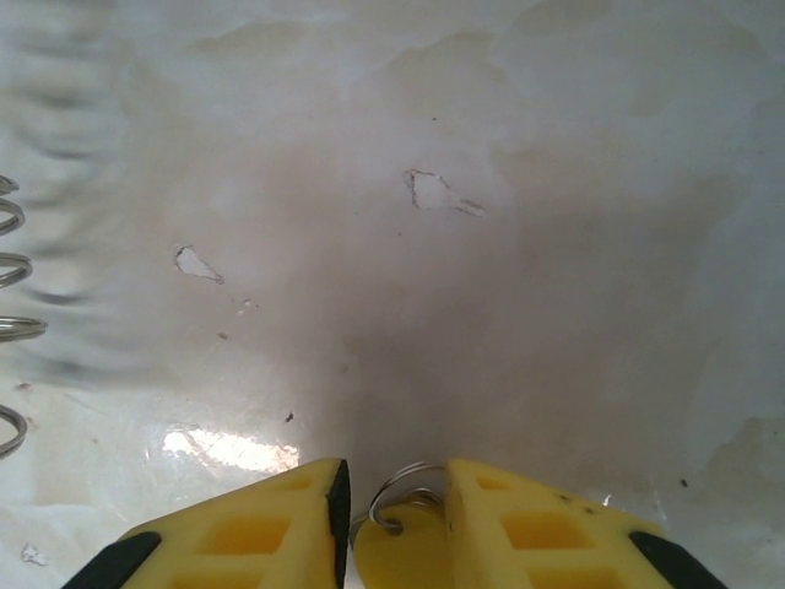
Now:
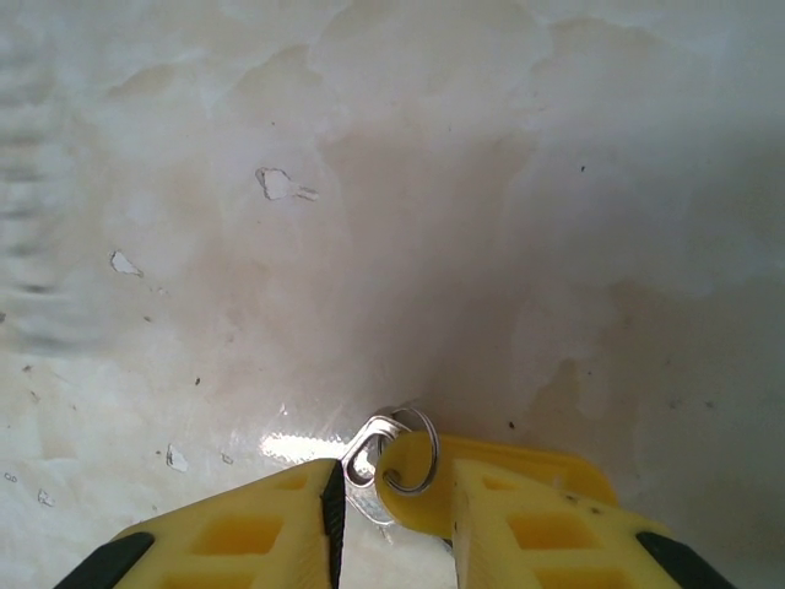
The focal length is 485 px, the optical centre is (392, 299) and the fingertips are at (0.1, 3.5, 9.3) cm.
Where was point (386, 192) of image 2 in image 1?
[572, 219]
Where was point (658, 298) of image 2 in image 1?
out of view
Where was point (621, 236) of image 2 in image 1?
out of view
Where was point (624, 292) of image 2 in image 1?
out of view
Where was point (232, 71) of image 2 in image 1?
[383, 47]
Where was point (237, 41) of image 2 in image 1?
[395, 11]
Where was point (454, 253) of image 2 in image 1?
[644, 297]
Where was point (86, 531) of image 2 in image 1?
out of view
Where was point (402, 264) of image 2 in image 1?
[582, 303]
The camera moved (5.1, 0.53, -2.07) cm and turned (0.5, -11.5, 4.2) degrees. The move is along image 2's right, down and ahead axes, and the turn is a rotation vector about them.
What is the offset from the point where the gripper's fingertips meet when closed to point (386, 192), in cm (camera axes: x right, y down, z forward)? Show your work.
Same point in image 1: (572, 219)
Lens distortion: small
Corrected for the turn = (572, 219) rotated by (-0.5, 11.5, -4.2) degrees = (686, 197)
Shift in x = 686 - 386 = 300 px
Pixels from centre = 686 - 392 = 294 px
Depth = (focal length × move right - pixels from centre × move ahead) / shift = (485 × 5.1 - 294 × (-2.07)) / 300 = (2473.5 - (-608.58)) / 300 = 3082.08 / 300 = 10.3 cm
Right of the camera = (x - centre x) × depth / focal length = (386 - 392) × 10.3 / 485 = -0.1 cm
Down from the camera = (y - centre y) × depth / focal length = (192 - 299) × 10.3 / 485 = -2.3 cm
From the fingertips = (right, down, depth) - fingertips = (-0.1, -2.3, 10.3) - (0.1, 3.5, 9.3) = (-0.2, -5.8, 1.0) cm
Would closing now pinch that exact spot? no
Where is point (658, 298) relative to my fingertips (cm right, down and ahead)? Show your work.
Same point in image 1: out of view, so can't triangulate
Depth by eye ≈ 8.8 cm
Right of the camera = (x - centre x) × depth / focal length = (658 - 392) × 8.8 / 485 = 4.8 cm
Down from the camera = (y - centre y) × depth / focal length = (298 - 299) × 8.8 / 485 = 0.0 cm
From the fingertips = (right, down, depth) - fingertips = (4.8, 0.0, 8.8) - (0.1, 3.5, 9.3) = (4.7, -3.5, -0.5) cm
Would closing now pinch that exact spot? no
